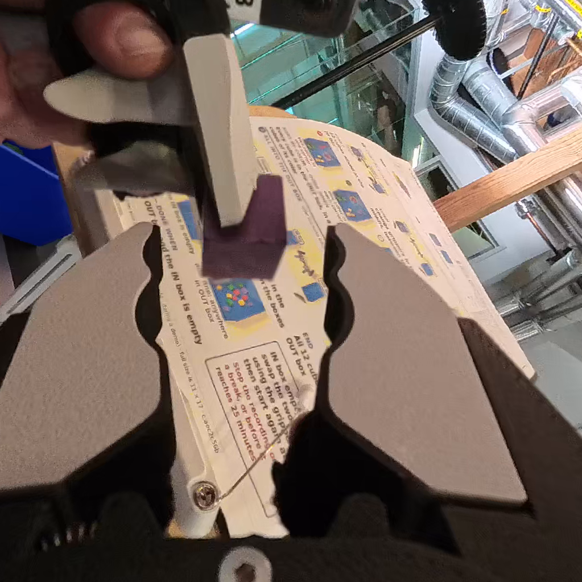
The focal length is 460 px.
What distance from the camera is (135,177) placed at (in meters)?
0.167

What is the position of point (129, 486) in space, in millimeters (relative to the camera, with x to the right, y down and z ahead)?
(-26, 30, 71)

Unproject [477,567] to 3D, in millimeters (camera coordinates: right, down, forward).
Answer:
(20, 31, 57)

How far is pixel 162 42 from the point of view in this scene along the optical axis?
12.7 centimetres

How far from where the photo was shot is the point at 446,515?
0.212 ft

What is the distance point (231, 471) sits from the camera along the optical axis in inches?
8.96

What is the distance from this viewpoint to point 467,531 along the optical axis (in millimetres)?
63

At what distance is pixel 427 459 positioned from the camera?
0.070 metres

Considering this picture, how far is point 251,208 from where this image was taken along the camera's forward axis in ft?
0.439

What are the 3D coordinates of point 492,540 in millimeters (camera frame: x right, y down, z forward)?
(24, 30, 62)

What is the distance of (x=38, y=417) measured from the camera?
0.225ft

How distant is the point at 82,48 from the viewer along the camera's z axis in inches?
5.08
